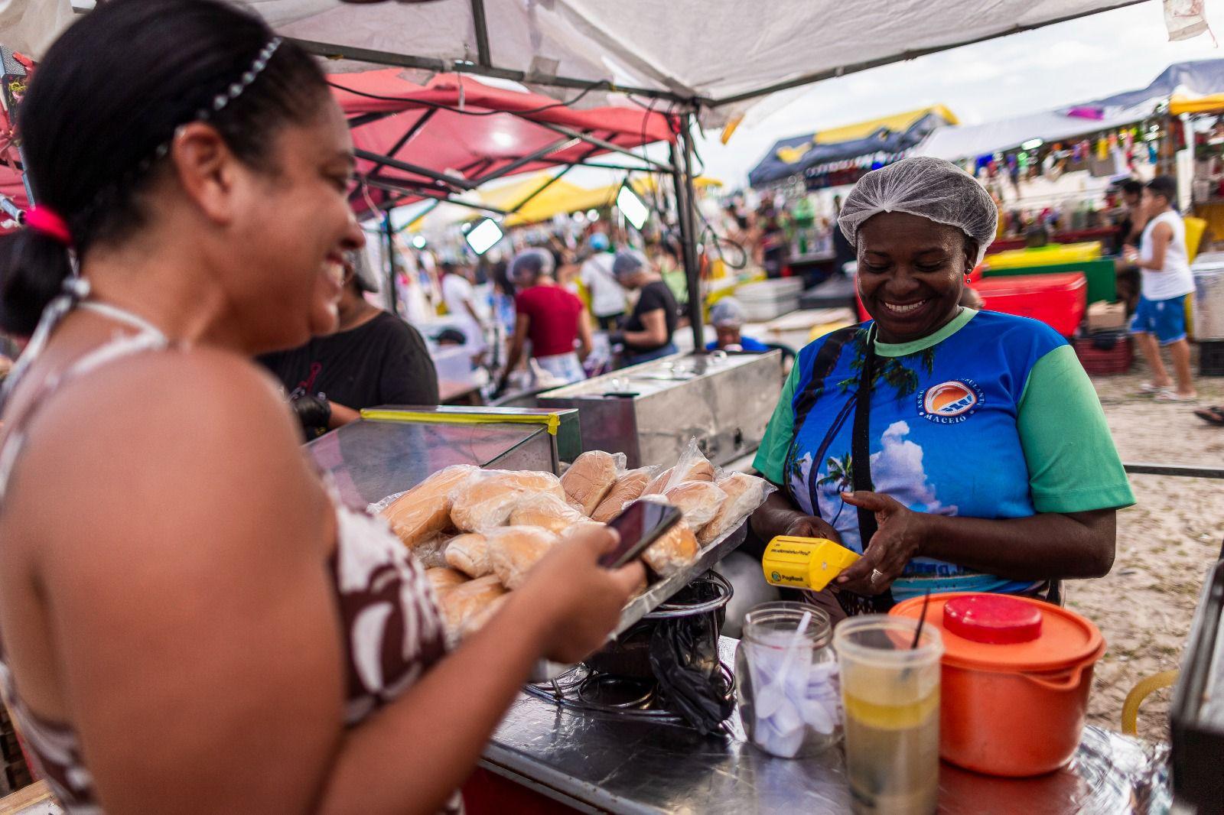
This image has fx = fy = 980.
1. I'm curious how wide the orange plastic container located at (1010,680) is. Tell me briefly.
Just about 20.3 cm.
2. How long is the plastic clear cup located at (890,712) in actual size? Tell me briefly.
Looks like 20.7 cm.
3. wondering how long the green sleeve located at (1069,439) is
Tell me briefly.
Probably 23.9 cm.
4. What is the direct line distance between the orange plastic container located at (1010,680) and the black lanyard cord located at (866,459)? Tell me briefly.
59.8 cm
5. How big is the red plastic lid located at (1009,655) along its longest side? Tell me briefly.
I'd put the red plastic lid located at (1009,655) at 23.4 cm.
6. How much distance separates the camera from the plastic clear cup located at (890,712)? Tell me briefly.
Its depth is about 99.0 cm.
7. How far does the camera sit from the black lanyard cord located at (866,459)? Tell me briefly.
That's 158.6 cm.
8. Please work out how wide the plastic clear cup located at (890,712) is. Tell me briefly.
I'd put it at 9.4 cm.
